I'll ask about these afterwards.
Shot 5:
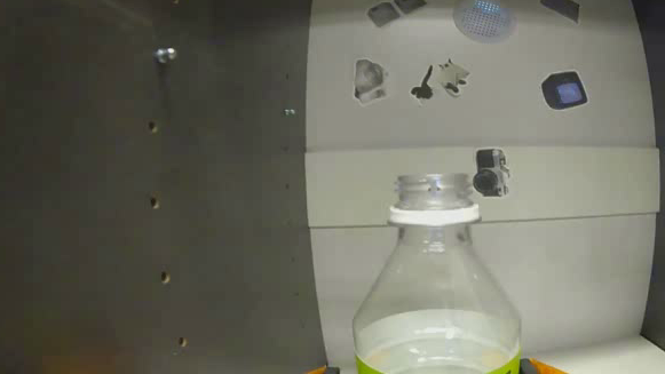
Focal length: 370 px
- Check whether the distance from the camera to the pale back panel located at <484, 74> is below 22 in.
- Yep.
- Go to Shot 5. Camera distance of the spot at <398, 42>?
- 12 in.
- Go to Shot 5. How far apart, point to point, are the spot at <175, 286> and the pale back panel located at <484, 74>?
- 12 in.
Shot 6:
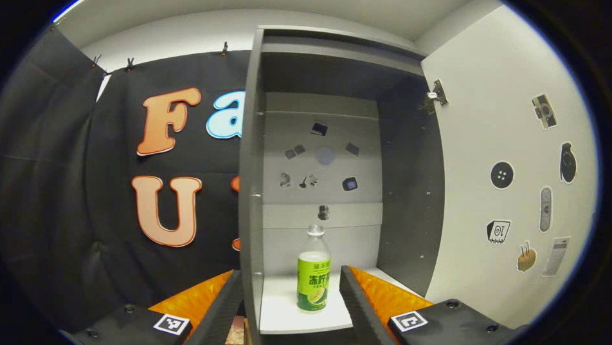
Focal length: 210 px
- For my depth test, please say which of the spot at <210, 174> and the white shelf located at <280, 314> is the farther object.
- The spot at <210, 174>.
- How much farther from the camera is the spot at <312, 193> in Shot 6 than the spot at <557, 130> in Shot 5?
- 11 in.
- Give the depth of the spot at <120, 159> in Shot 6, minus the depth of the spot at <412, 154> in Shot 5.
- 13 in.
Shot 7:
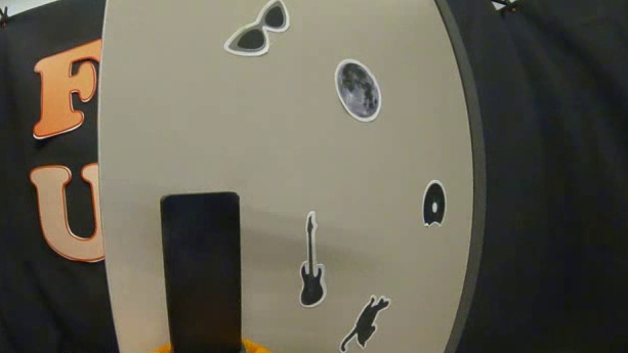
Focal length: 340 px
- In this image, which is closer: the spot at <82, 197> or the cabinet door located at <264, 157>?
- The cabinet door located at <264, 157>.
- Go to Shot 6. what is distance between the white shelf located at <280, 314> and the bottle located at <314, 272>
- 5 in.
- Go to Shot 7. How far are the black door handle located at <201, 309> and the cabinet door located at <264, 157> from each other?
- 3 in.
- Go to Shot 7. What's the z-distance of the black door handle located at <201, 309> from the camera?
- 5 in.
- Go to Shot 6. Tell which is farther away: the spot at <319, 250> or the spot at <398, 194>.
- The spot at <398, 194>.
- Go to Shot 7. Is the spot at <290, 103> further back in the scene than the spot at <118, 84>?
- Yep.
